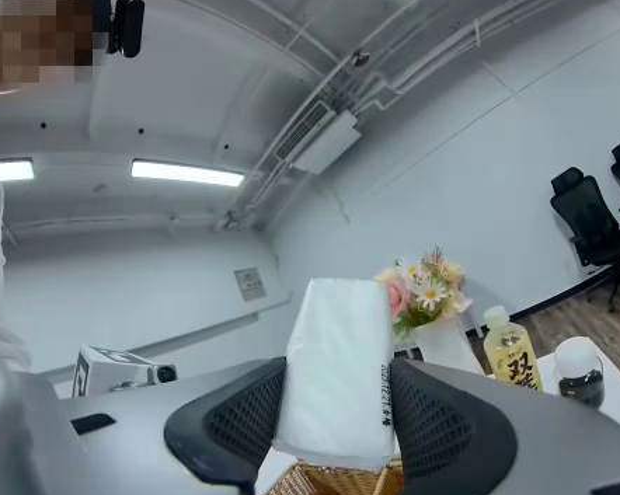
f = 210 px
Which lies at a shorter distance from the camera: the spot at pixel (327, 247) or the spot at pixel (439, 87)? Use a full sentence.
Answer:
Of the spot at pixel (327, 247) and the spot at pixel (439, 87), the one in front from the camera's view is the spot at pixel (439, 87).
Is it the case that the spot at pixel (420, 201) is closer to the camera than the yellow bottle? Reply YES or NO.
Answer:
NO
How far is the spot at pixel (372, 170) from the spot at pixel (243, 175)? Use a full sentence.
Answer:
Measured in 3D, the distance from the spot at pixel (372, 170) to the spot at pixel (243, 175) is 5.2 ft.
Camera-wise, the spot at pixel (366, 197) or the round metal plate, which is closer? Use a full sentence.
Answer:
I don't see a round metal plate.
